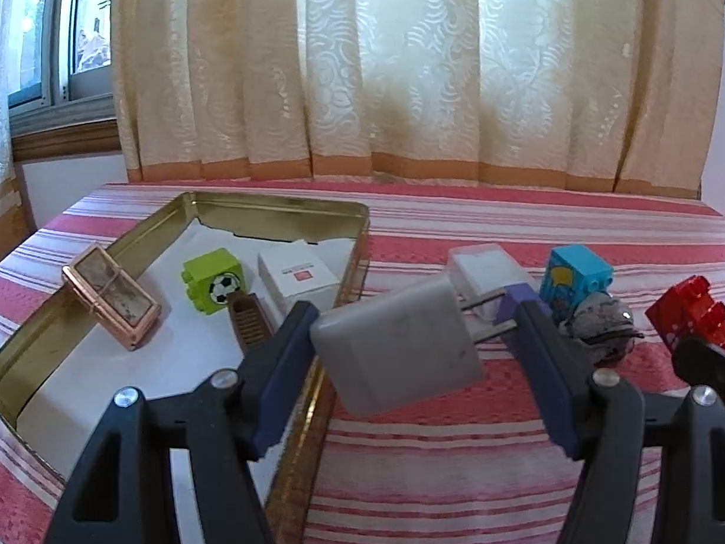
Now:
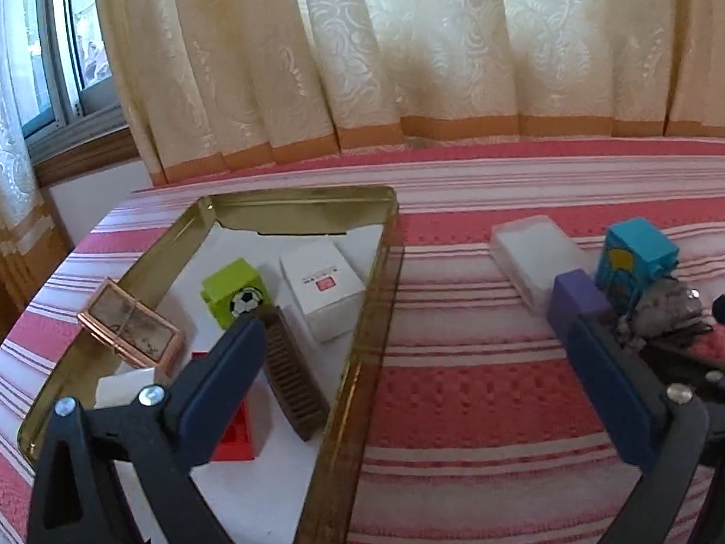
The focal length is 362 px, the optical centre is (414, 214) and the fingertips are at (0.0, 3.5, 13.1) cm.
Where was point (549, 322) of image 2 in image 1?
[496, 329]
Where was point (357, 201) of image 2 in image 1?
[331, 215]
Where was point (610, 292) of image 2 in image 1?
[551, 305]
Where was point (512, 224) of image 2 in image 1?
[468, 249]
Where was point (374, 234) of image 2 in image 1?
[345, 245]
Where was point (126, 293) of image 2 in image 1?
[112, 259]
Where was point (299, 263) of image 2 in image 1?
[278, 258]
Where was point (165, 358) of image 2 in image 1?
[141, 325]
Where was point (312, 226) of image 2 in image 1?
[286, 234]
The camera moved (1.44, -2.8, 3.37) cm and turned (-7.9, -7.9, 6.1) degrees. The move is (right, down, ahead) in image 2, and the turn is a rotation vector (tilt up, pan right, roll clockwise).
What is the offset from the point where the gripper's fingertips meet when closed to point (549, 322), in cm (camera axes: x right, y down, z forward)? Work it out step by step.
Same point in image 1: (496, 329)
Lens distortion: small
Corrected for the turn = (496, 329) rotated by (7.9, 7.9, -6.1) degrees = (556, 268)
Disparity in y = 268 − 322 = -54 px
Pixels from centre = 268 − 214 = 54 px
Depth = (focal length × move down − pixels from centre × move ahead) ÷ disparity = (362 × (-2.8) − 54 × 3.37) ÷ (-54) = (-1013.6 − 181.98) ÷ (-54) = -1195.58 ÷ (-54) = 22.1 cm
Right of the camera ≈ 8.9 cm
Down from the camera ≈ 7.1 cm
Offset = (right, down, depth) − fingertips = (8.9, 7.1, 22.1) − (0.0, 3.5, 13.1) = (8.9, 3.6, 9.0) cm
Between the fingers? no
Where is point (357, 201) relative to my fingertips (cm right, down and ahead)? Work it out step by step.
Same point in image 1: (331, 215)
Lens distortion: small
Corrected for the turn = (331, 215) rotated by (7.9, 7.9, -6.1) degrees = (380, 171)
Disparity in y = 171 − 201 = -30 px
Pixels from centre = 171 − 214 = -43 px
Depth = (focal length × move down − pixels from centre × move ahead) ÷ disparity = (362 × (-2.8) − (-43) × 3.37) ÷ (-30) = (-1013.6 − (-144.91)) ÷ (-30) = -868.69 ÷ (-30) = 29.0 cm
Right of the camera = (x − centre x) × depth ÷ focal length = (357 − 414) × 29.0 ÷ 362 = -4.6 cm
Down from the camera = (y − centre y) × depth ÷ focal length = (201 − 214) × 29.0 ÷ 362 = -1.0 cm
Offset = (right, down, depth) − fingertips = (-4.6, -1.0, 29.0) − (0.0, 3.5, 13.1) = (-4.6, -4.5, 15.9) cm
Between the fingers? no
